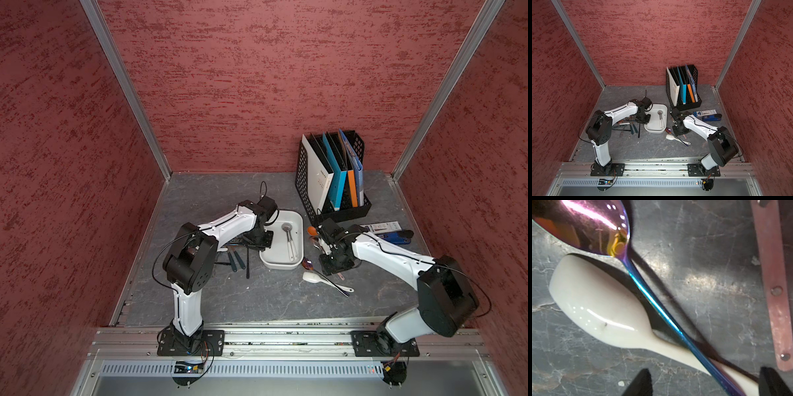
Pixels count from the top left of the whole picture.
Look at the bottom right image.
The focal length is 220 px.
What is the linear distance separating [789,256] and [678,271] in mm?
63

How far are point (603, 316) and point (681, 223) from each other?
0.06m

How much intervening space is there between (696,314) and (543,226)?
0.303 ft

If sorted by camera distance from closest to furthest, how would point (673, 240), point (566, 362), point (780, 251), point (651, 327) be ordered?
point (780, 251)
point (673, 240)
point (651, 327)
point (566, 362)

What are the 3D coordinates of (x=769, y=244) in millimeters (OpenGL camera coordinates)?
(52, 24, -99)

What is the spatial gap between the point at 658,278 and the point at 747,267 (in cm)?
5.1

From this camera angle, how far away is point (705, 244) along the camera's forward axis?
0.12 meters

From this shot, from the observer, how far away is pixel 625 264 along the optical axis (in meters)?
0.13

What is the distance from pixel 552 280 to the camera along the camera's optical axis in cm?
14.5

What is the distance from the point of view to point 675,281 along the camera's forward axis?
132 mm

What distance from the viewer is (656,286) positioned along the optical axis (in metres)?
0.14

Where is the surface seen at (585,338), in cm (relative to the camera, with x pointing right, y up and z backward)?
(-4.8, -2.3, -16.6)

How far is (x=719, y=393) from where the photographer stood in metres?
0.17

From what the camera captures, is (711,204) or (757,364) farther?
(757,364)

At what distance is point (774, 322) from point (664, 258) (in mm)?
71

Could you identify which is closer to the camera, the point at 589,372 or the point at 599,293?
the point at 599,293

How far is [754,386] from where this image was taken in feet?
0.51

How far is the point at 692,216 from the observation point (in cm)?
11.1

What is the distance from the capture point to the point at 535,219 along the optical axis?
119mm

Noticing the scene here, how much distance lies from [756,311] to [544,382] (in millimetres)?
160

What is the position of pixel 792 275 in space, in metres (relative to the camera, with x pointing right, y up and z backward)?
(0.074, 0.011, -0.116)

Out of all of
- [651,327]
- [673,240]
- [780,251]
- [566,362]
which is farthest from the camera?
[566,362]

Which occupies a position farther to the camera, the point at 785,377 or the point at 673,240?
the point at 785,377
